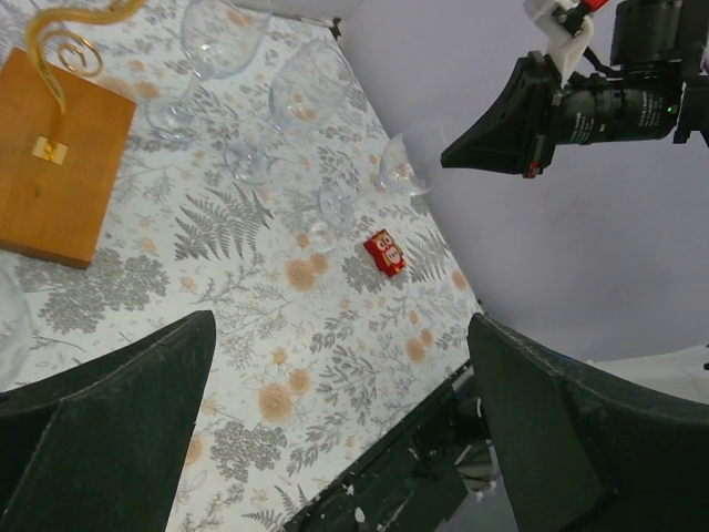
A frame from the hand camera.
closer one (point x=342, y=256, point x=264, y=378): point x=264, y=378
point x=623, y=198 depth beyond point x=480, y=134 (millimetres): 241
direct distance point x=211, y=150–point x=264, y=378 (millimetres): 301
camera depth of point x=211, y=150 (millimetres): 566
